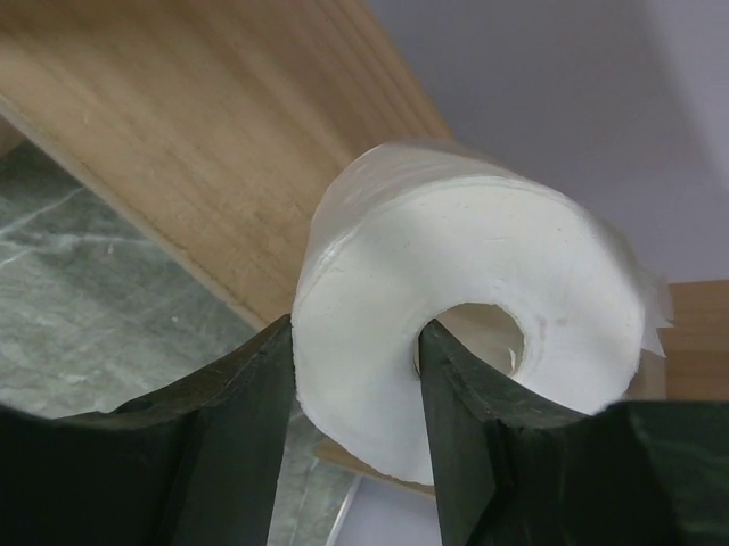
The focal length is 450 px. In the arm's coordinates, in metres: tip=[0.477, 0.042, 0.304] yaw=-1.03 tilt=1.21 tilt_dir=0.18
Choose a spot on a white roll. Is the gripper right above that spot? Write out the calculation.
White roll: pixel (426, 230)
Spot straight below the gripper: (357, 326)
Error right in the image ≈ -0.006 m, after correcting for the viewing angle (in raw pixels, the point is right of the landing spot)
Error up in the image ≈ 0.025 m
Image right, in the arm's axes = (cos(yaw), sin(yaw)) = (cos(-1.03), sin(-1.03)) = (0.515, -0.857)
Image up, in the arm's axes = (-sin(yaw), cos(yaw)) = (0.857, 0.515)
Move = error right · image right + error up · image up = -0.006 · (0.515, -0.857) + 0.025 · (0.857, 0.515) = (0.018, 0.018) m
New position = tip + move = (0.477, 0.042) + (0.018, 0.018) = (0.495, 0.060) m
Length of the move = √(0.018² + 0.018²) = 0.025 m
Lined up (within 0.02 m)? 0.025 ≥ 0.02, so no
